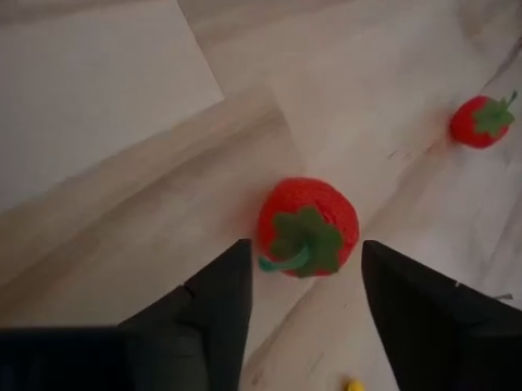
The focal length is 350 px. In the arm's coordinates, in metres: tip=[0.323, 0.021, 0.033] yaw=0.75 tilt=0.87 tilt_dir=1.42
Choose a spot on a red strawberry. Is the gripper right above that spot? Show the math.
Red strawberry: pixel (306, 226)
Going straight down, the gripper lands at: (269, 259)
Error right in the image ~ 0.009 m
Error up in the image ~ 0.011 m
Image right, in the arm's axes = (cos(yaw), sin(yaw)) = (cos(0.75), sin(0.75)) = (0.732, 0.682)
Image up, in the arm's axes = (-sin(yaw), cos(yaw)) = (-0.682, 0.732)
Move = error right * image right + error up * image up = 0.009 * (0.732, 0.682) + 0.011 * (-0.682, 0.732) = (-0.001, 0.014) m
Goal = tip + move = (0.323, 0.021) + (-0.001, 0.014) = (0.322, 0.035) m
Length of the move = sqrt((-0.001)**2 + 0.014**2) = 0.014 m
Lined up (within 0.02 m)? 0.014 < 0.02, so yes
